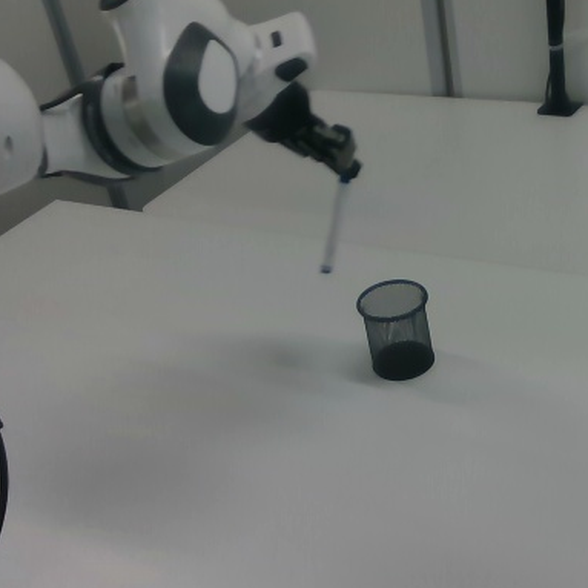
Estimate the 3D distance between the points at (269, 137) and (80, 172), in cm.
21.0
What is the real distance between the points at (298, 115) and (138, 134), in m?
0.20
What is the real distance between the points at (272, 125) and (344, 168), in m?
0.14
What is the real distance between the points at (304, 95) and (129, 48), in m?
0.22
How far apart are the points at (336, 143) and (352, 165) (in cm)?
8.4
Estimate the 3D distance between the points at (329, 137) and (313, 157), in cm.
8.4
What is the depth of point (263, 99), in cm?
95.6
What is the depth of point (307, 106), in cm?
101.1
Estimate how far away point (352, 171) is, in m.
1.11
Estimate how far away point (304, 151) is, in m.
1.08
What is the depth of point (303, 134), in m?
1.03
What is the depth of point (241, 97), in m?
0.94
